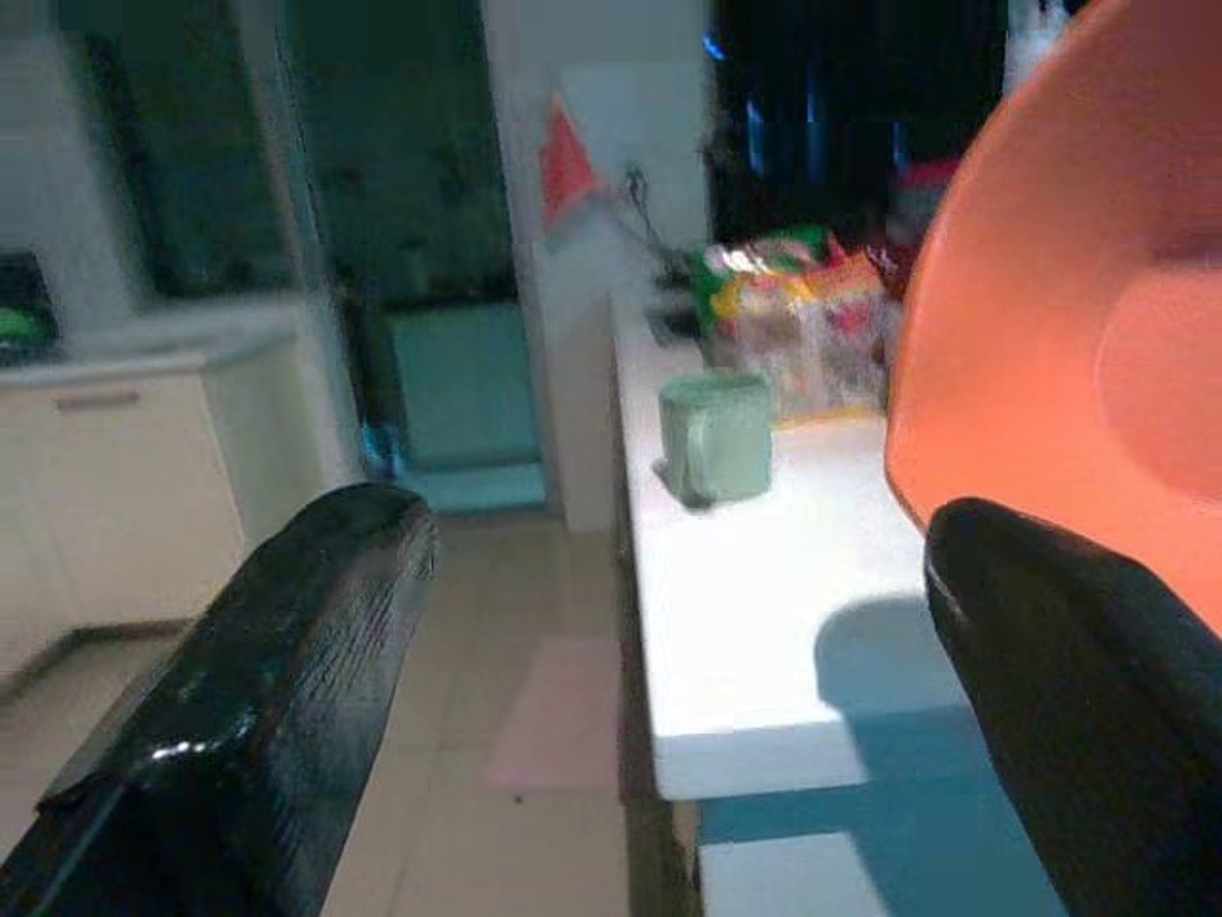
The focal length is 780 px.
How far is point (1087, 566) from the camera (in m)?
0.07
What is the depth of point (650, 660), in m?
0.37
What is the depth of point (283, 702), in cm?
6.2
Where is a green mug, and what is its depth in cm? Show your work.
Pixel: (720, 436)
Edge pixels: (663, 439), (772, 439)
Size in pixels = 772 - 663 = 109 px
True size ≈ 7.4 cm
Distance from the camera = focal length * true size / size in pixels = 780 * 7.4 / 109 = 53.0 cm
